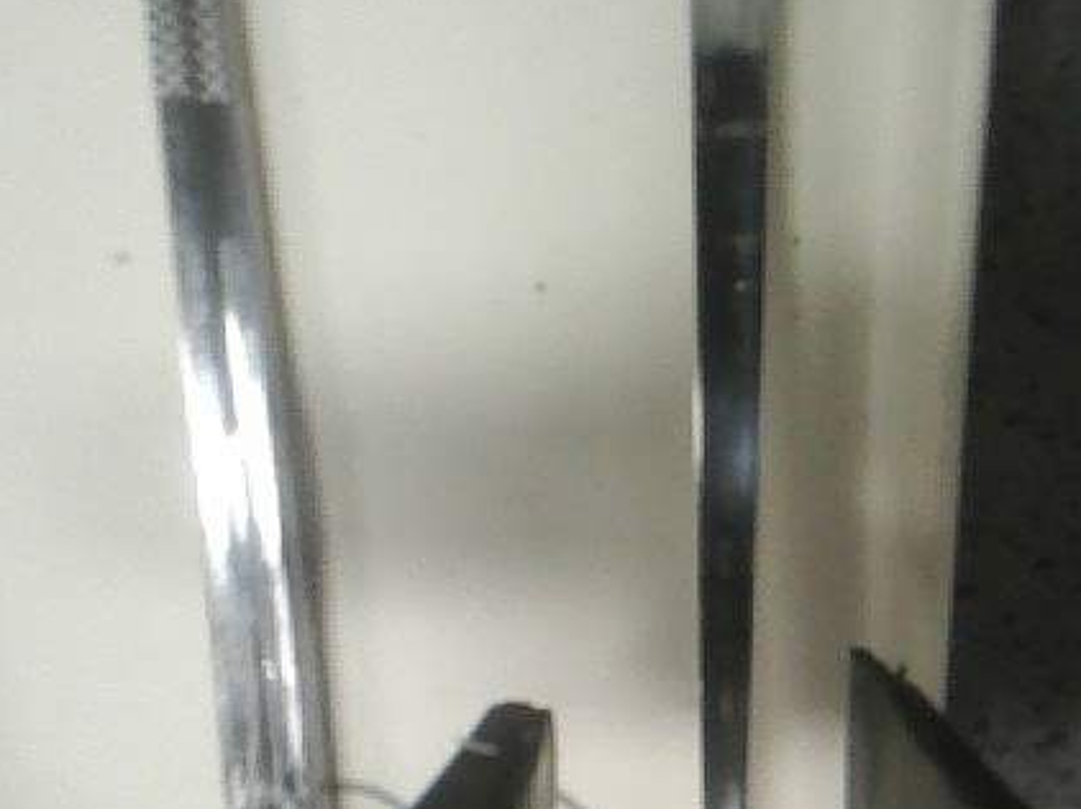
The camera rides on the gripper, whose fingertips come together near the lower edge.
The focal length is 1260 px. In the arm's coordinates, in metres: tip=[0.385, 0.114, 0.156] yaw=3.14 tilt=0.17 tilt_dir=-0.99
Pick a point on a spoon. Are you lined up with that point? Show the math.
Spoon: pixel (733, 65)
Spot straight below the gripper: (741, 645)
Error right in the picture ~ 0.001 m
Error up in the picture ~ 0.067 m
Picture right, in the arm's axes = (cos(yaw), sin(yaw)) = (cos(3.14), sin(3.14)) = (-1.000, 0.002)
Picture up, in the arm's axes = (-sin(yaw), cos(yaw)) = (-0.002, -1.000)
Move = error right * picture right + error up * picture up = 0.001 * (-1.000, 0.002) + 0.067 * (-0.002, -1.000) = (-0.001, -0.067) m
Target = tip + move = (0.385, 0.114) + (-0.001, -0.067) = (0.384, 0.047) m
Length of the move = sqrt((-0.001)**2 + (-0.067)**2) = 0.067 m
Lined up (within 0.02 m)? 0.067 >= 0.02, so no
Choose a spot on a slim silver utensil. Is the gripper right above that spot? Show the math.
Slim silver utensil: pixel (234, 362)
Spot straight below the gripper: (741, 645)
Error right in the picture ~ -0.057 m
Error up in the picture ~ 0.036 m
Picture right, in the arm's axes = (cos(yaw), sin(yaw)) = (cos(3.14), sin(3.14)) = (-1.000, 0.002)
Picture up, in the arm's axes = (-sin(yaw), cos(yaw)) = (-0.002, -1.000)
Move = error right * picture right + error up * picture up = -0.057 * (-1.000, 0.002) + 0.036 * (-0.002, -1.000) = (0.057, -0.036) m
Target = tip + move = (0.385, 0.114) + (0.057, -0.036) = (0.442, 0.078) m
Length of the move = sqrt(0.057**2 + (-0.036)**2) = 0.067 m
Lined up (within 0.02 m)? 0.067 >= 0.02, so no
